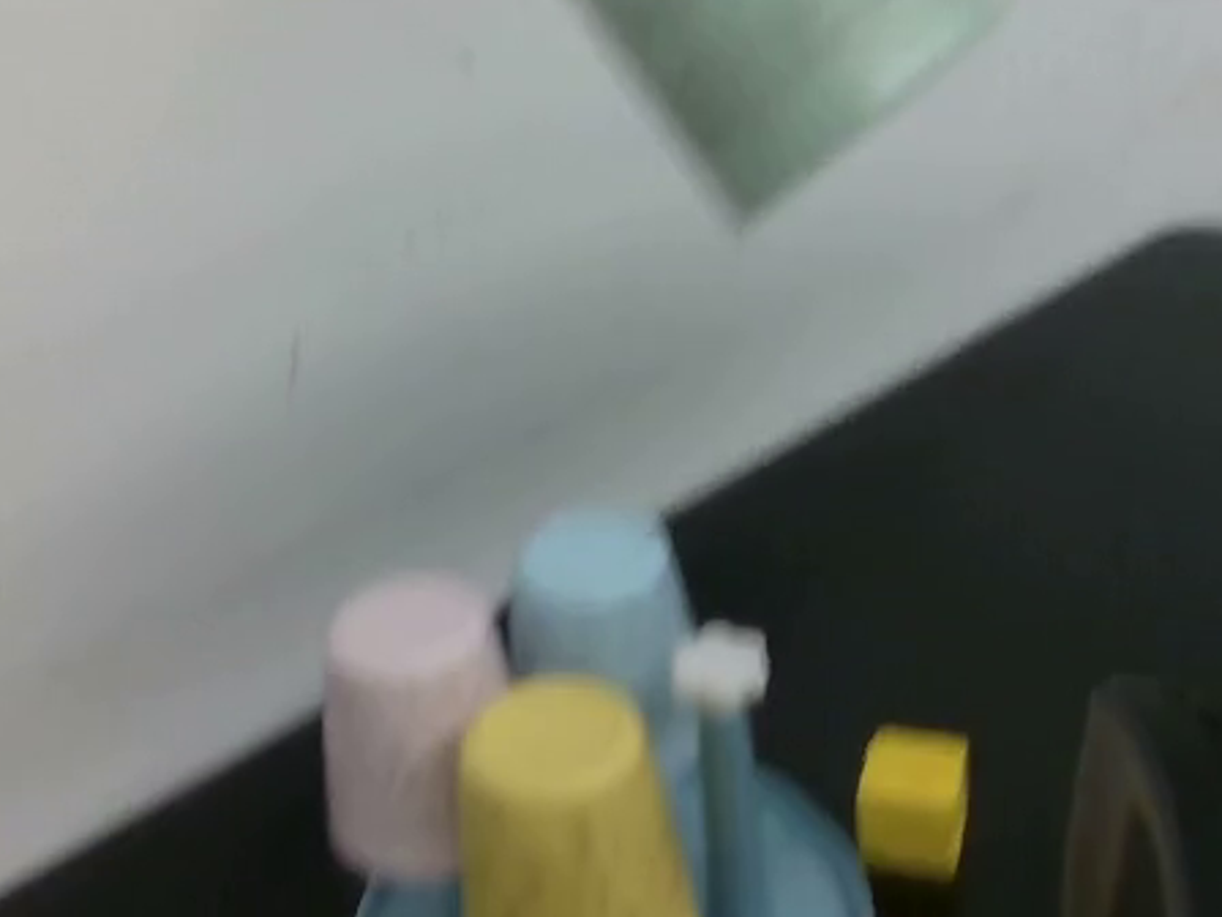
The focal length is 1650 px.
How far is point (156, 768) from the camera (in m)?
0.704
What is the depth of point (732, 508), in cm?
87.9
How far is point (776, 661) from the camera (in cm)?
75.8
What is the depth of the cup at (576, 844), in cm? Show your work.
True size ≈ 6.7 cm
Edges: (464, 849), (677, 840)
Size in pixels = √((677 - 464)² + (849 - 840)²) = 213 px
Depth = focal length · true size / size in pixels = 1650 · 6.7 / 213 = 51.9 cm
